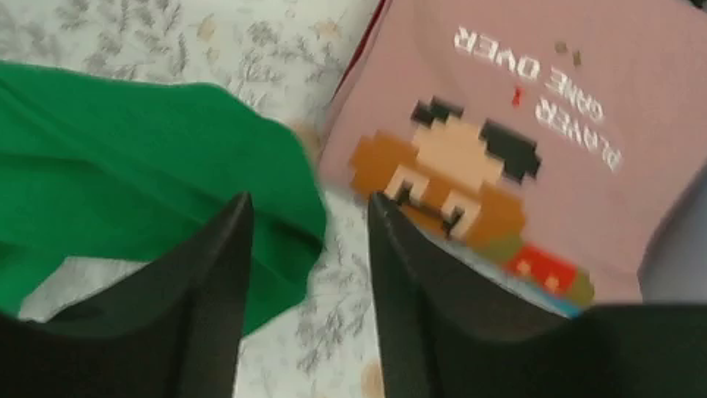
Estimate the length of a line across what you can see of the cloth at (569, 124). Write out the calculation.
Real span ≈ 23.9 cm
Endpoints: (376, 20), (686, 187)
Apparent span = √((686 - 376)² + (187 - 20)²) = 352 px
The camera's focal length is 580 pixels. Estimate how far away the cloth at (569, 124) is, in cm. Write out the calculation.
Distance from the camera = focal length · real span / apparent span = 580 · 23.9 / 352 = 39.4 cm
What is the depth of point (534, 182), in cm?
35.1
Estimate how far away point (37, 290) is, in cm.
38.3
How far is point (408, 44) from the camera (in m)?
0.366
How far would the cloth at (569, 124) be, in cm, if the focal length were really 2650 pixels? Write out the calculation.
Distance from the camera = focal length · real span / apparent span = 2650 · 23.9 / 352 = 179.9 cm
